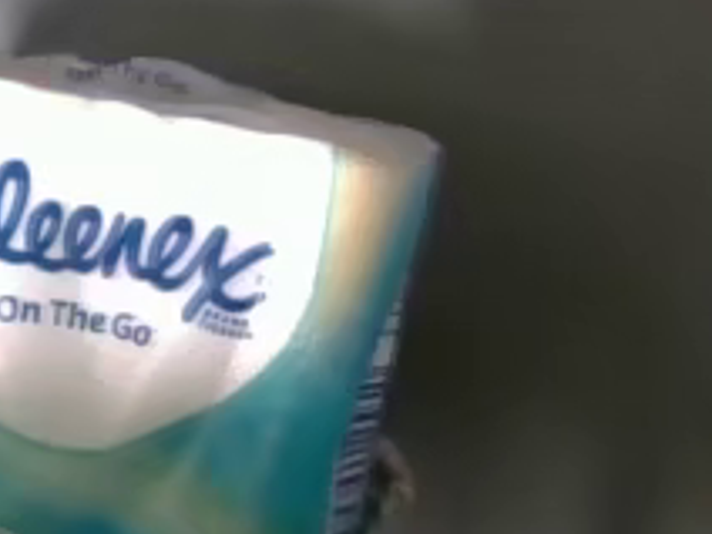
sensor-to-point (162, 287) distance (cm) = 7.6
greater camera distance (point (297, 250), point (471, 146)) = point (471, 146)
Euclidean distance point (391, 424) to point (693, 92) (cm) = 5.6
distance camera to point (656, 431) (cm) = 14.4
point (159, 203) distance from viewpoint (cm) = 7.5
